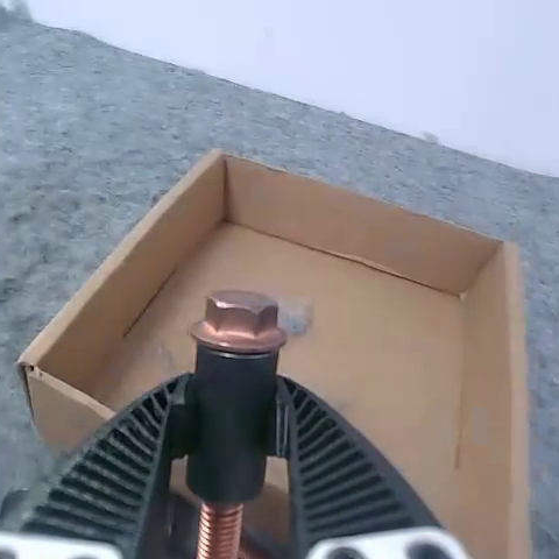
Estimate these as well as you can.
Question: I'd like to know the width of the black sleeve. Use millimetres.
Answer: 18 mm

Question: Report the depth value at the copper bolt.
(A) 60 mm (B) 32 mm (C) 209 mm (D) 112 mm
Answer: D

